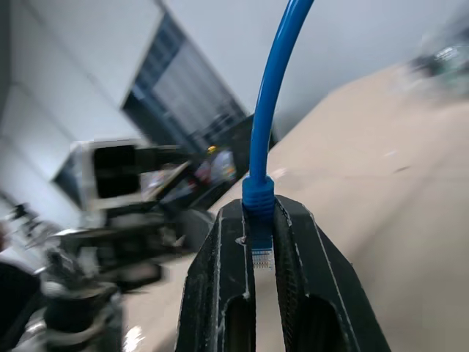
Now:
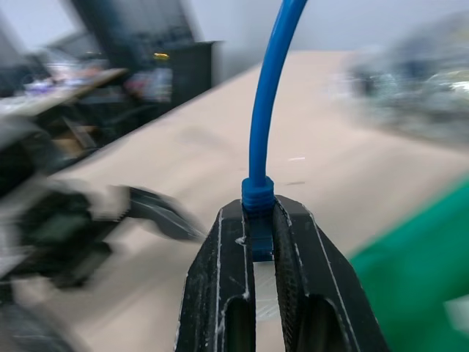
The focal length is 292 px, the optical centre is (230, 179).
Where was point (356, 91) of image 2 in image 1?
[425, 75]
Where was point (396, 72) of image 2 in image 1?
[458, 41]
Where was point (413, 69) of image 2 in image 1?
out of view
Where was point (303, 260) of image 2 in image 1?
on the gripper
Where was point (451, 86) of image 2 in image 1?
out of view
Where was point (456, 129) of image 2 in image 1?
out of view
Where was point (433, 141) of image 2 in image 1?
out of view
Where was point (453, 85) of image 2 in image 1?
out of view
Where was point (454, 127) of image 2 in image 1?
out of view
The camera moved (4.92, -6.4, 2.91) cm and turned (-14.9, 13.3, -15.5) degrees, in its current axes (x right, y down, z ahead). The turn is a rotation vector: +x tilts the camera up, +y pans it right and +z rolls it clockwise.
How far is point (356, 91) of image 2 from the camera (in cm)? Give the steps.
Same point in image 1: (425, 75)
Lens distortion: small
Without the rotation = (425, 75) rotated by (14.9, -13.3, 15.5) degrees = (382, 49)
Parallax in y = 49 − 91 = -42 px
Pixels from centre = 49 − 179 = -130 px
Depth = (focal length × move down − pixels from centre × move ahead) ÷ parallax = (292 × (-6.4) − (-130) × 2.91) ÷ (-42) = (-1868.8 − (-378.3)) ÷ (-42) = -1490.5 ÷ (-42) = 35.5 cm
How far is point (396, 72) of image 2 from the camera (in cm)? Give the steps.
Same point in image 1: (458, 41)
Lens distortion: small
Without the rotation = (458, 41) rotated by (14.9, -13.3, 15.5) degrees = (421, 27)
Parallax in y = 27 − 72 = -45 px
Pixels from centre = 27 − 179 = -152 px
Depth = (focal length × move down − pixels from centre × move ahead) ÷ parallax = (292 × (-6.4) − (-152) × 2.91) ÷ (-45) = (-1868.8 − (-442.32)) ÷ (-45) = -1426.48 ÷ (-45) = 31.7 cm
